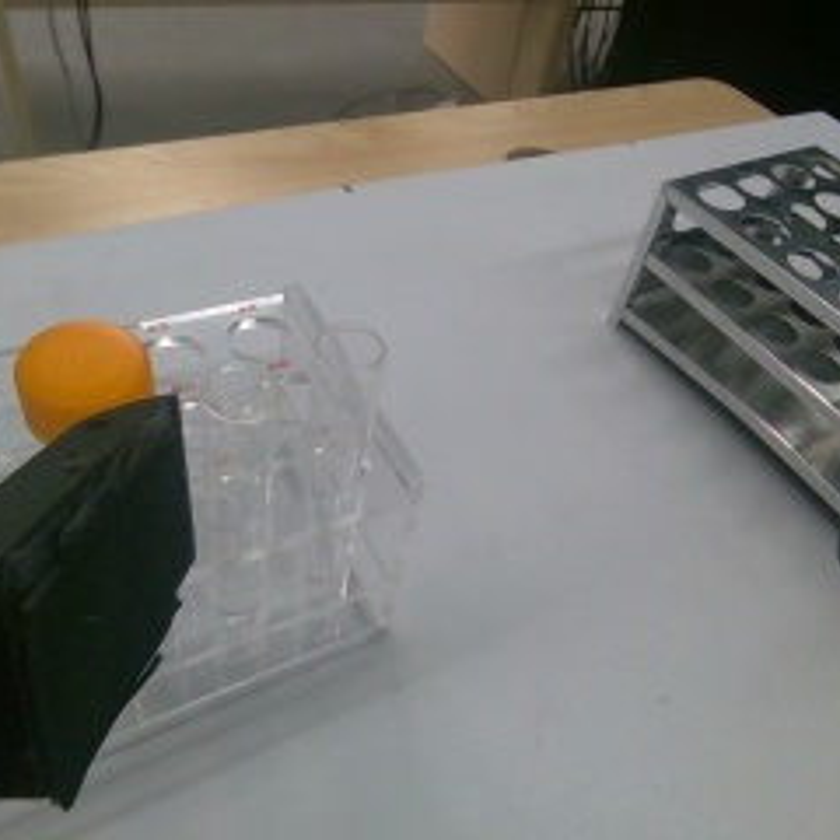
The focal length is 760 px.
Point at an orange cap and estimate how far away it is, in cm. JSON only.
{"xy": [85, 376], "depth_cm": 12.0}
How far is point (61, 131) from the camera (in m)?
1.527
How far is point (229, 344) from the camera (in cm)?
20.2
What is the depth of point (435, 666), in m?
0.226
